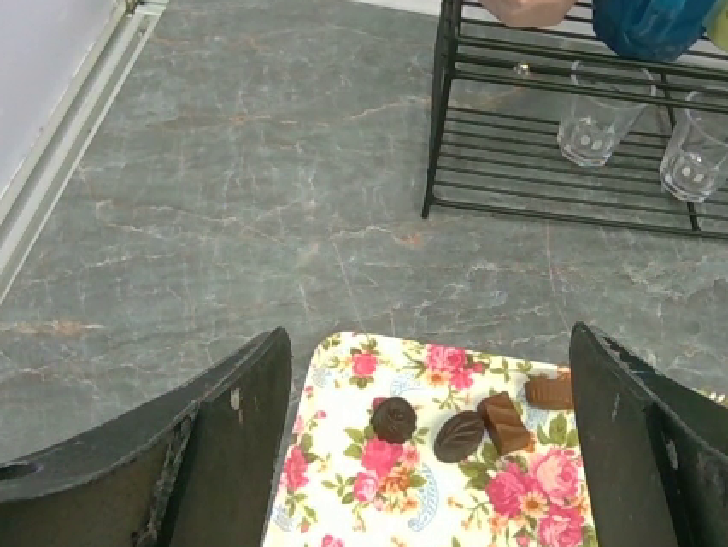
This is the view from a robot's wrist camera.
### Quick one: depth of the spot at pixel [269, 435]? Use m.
0.132 meters

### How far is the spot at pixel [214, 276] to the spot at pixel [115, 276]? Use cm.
6.6 centimeters

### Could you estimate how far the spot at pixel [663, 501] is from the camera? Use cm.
8.6 centimeters

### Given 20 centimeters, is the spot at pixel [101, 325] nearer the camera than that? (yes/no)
no

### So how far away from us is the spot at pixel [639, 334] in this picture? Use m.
0.461 meters

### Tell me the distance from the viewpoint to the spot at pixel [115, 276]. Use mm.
477 millimeters

